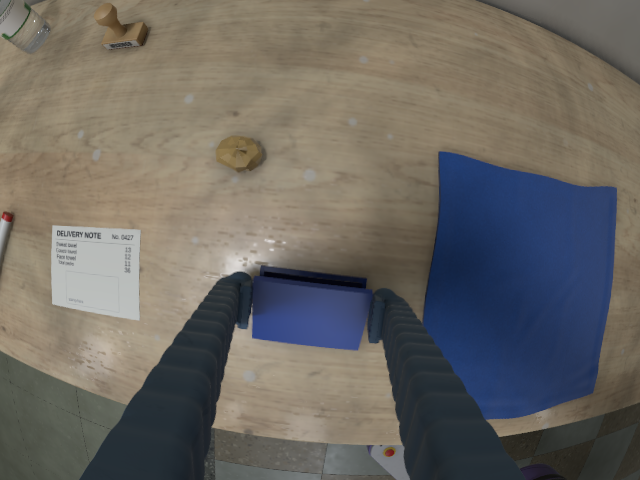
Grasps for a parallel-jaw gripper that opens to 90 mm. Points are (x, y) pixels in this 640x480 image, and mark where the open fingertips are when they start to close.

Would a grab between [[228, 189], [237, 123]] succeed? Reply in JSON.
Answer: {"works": true}

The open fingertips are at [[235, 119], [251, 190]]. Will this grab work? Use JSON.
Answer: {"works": true}

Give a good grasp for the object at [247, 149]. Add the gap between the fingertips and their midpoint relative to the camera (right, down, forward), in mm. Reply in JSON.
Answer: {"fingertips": [[235, 182], [245, 130]], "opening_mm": 58, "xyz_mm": [-84, -88, 328]}

